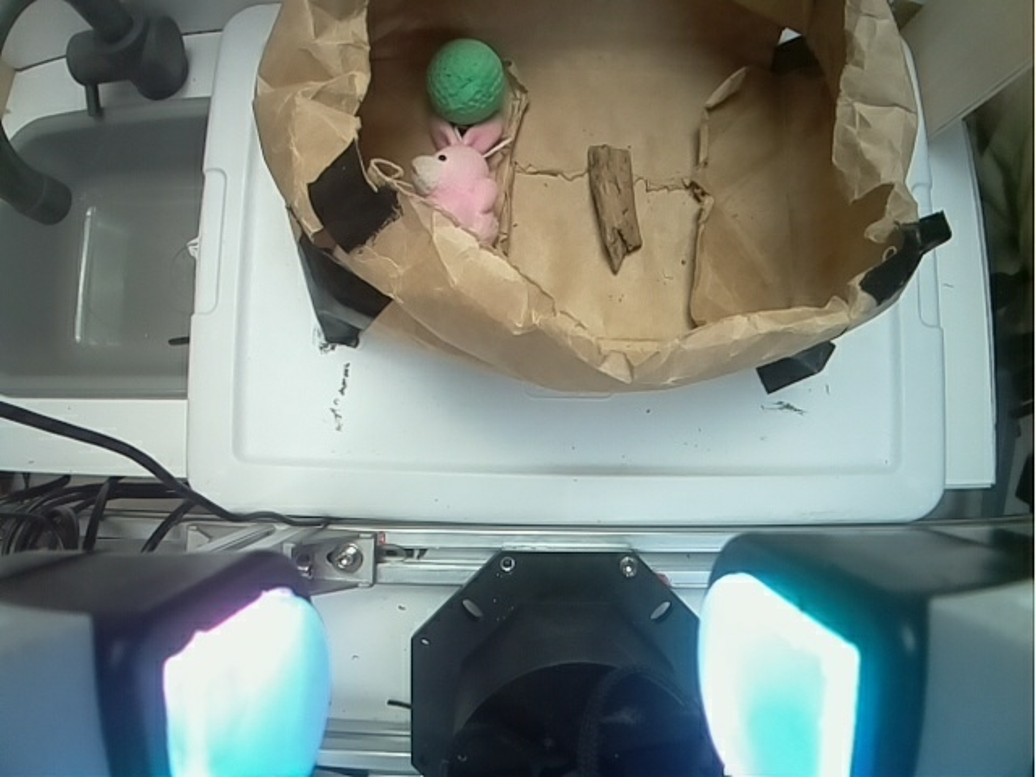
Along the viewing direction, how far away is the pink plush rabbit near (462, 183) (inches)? 9.8 in.
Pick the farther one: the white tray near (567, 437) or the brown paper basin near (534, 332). The white tray.
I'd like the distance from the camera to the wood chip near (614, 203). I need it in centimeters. 27.2 cm.
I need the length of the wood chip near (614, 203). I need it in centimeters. 6.2 cm.
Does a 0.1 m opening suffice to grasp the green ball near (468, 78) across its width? Yes.
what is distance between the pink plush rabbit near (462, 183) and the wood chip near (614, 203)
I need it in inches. 3.1 in.
